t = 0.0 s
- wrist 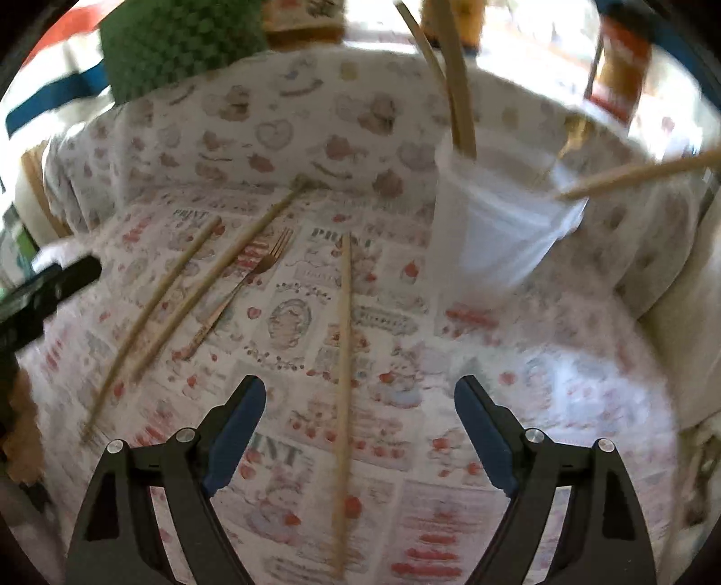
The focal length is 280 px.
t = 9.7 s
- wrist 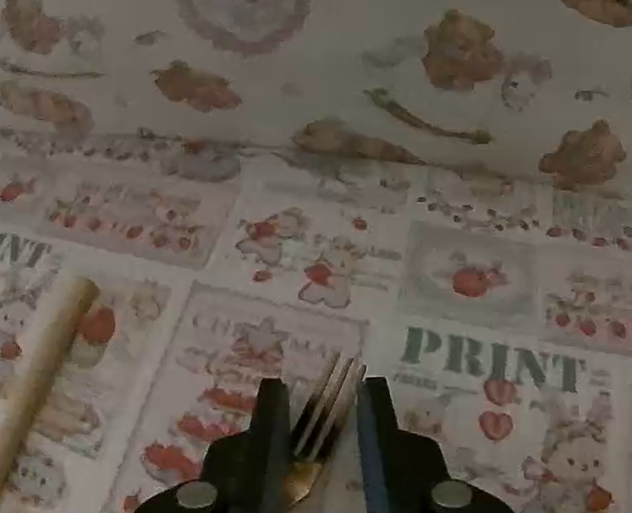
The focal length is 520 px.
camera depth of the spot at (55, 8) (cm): 13.4
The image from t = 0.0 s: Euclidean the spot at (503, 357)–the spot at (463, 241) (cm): 8.3
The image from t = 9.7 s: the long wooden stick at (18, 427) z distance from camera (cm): 12.7
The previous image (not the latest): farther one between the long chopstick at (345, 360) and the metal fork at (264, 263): metal fork
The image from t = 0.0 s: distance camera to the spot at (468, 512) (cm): 11.0
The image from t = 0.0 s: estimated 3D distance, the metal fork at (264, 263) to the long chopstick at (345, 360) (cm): 10.2
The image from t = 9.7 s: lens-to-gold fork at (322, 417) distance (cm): 12.8
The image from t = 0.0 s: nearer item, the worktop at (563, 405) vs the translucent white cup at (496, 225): translucent white cup
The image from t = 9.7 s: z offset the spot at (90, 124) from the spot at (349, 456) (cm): 6.1
